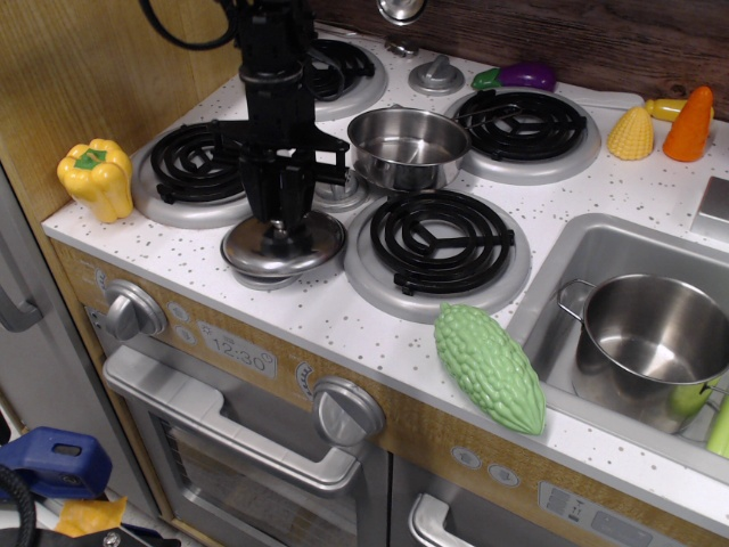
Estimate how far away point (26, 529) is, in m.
0.257
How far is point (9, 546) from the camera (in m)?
0.252
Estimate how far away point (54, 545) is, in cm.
25.2
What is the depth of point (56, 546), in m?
0.252
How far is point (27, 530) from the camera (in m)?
0.256
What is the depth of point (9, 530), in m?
0.256
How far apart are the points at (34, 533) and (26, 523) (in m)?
0.006
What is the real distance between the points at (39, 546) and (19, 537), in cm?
0.9
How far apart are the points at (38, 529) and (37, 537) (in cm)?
0.3
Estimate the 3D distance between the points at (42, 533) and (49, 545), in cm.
0.6
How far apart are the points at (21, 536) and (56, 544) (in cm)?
1.4
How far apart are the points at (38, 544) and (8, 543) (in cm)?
1.1
